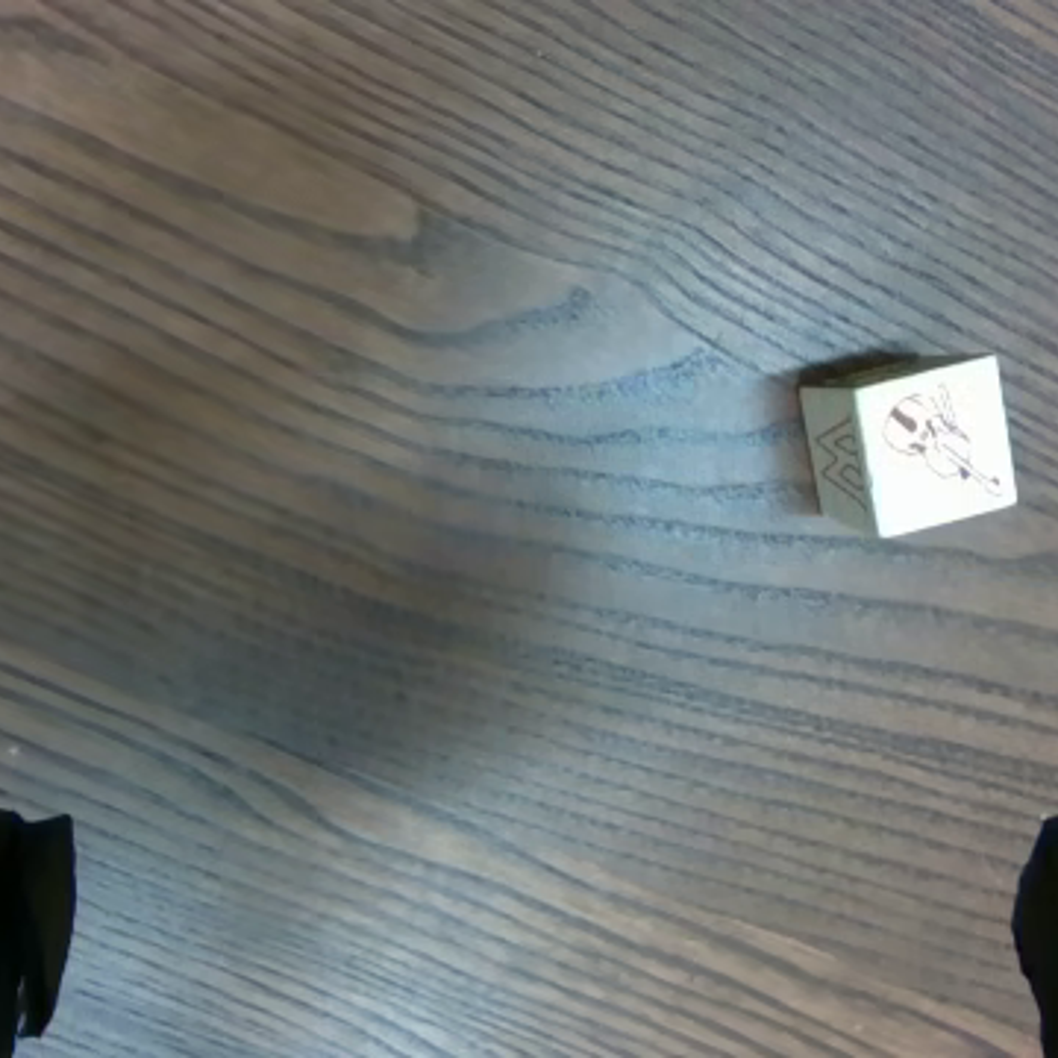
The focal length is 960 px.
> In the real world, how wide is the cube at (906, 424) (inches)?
1.5 in
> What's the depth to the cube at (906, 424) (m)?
0.187 m
